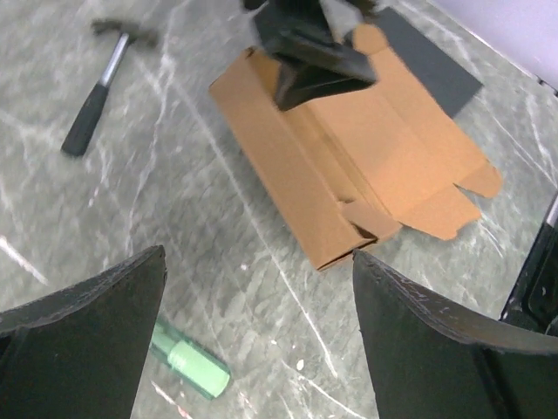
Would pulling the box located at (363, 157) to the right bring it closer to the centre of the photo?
no
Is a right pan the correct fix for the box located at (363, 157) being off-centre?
yes
